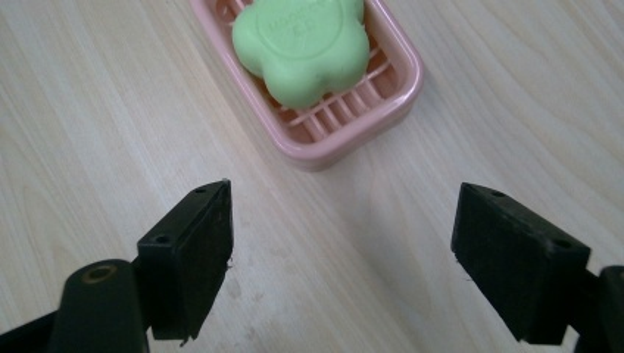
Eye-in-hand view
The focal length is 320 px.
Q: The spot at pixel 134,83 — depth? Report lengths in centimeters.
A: Approx. 20 cm.
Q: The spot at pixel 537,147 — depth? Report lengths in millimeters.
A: Approx. 179 mm.
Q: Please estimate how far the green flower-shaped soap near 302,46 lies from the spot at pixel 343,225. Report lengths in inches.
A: Approx. 4 in.
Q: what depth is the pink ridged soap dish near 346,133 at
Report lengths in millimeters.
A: Approx. 154 mm.
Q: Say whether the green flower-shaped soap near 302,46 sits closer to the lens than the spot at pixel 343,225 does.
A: Yes.
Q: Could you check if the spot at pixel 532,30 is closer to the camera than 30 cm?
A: Yes.
